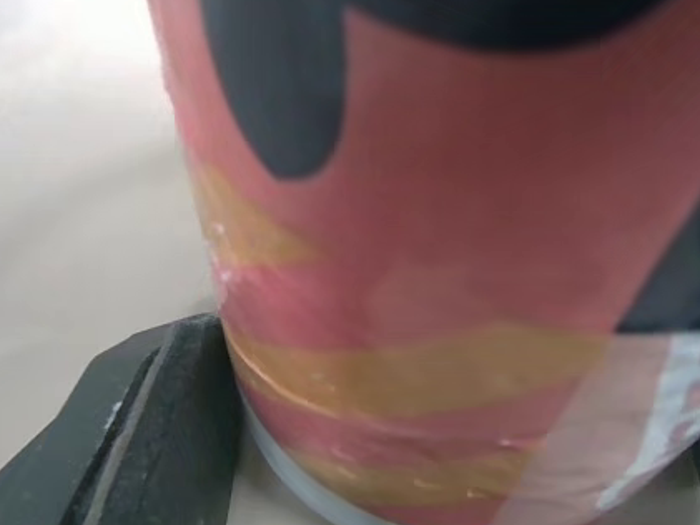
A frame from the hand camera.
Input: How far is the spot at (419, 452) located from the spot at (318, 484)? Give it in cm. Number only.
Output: 2.0
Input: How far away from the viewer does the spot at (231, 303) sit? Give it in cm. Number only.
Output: 6.4
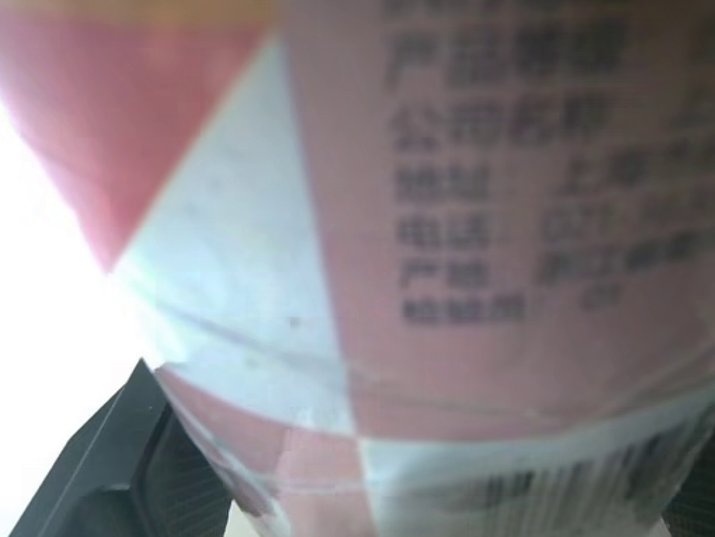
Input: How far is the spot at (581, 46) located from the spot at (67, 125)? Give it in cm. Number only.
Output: 4.0
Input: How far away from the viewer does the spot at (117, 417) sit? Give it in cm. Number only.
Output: 6.2
